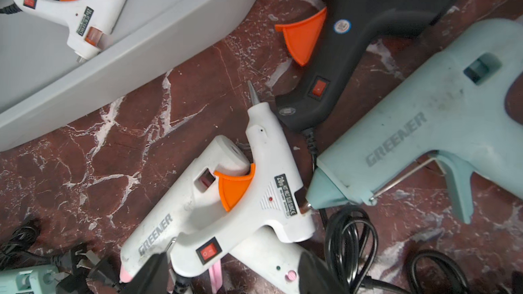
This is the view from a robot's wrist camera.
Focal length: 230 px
Before approaching the white hot melt glue gun seen at <78, 12>, how far must I move horizontally and vertically to be lined up in cm? Use signs: + is right and up.
(-16.7, 9.0)
By how much, and which way, is the small white gun seen at <256, 203> off to the side of the gripper in cm? Use signs: + is right.
1.8
pointing at the black glue gun seen at <364, 7>: required horizontal and vertical move
[cm] Positive means right and up.
(9.4, 9.2)
Along the approach direction, how far must the gripper still advance to reach the white hot melt glue gun seen at <78, 12> in cm?
20.9
How far does the arm still need to advance before the fingertips are even with the small white gun seen at <256, 203> in cm?
6.8
